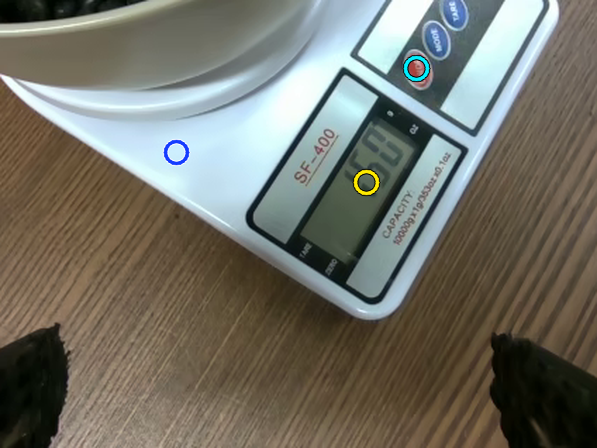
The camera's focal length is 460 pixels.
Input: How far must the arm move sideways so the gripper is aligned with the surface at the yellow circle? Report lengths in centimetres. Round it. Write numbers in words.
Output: right three centimetres
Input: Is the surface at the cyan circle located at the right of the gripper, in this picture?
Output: yes
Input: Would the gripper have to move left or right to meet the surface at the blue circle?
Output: left
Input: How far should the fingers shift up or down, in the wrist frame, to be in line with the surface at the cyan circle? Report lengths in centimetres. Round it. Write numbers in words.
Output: up four centimetres
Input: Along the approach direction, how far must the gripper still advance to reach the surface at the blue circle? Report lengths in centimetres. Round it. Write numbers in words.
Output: eight centimetres
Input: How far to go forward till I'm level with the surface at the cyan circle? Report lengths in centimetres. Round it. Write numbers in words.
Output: ten centimetres
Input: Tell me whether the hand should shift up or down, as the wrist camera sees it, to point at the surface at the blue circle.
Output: up
